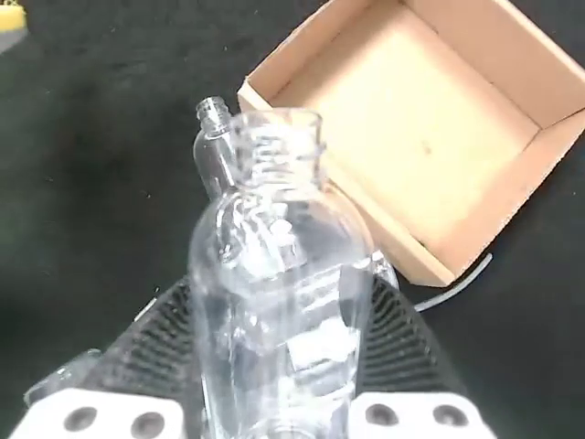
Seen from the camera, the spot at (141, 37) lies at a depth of 0.271 m.
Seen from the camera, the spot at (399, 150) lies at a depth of 0.269 m.
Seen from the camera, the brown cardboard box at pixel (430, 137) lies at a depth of 0.270 m.
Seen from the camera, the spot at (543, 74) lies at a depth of 0.252 m.
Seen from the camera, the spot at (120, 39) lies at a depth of 0.270 m.
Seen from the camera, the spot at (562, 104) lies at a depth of 0.254 m.
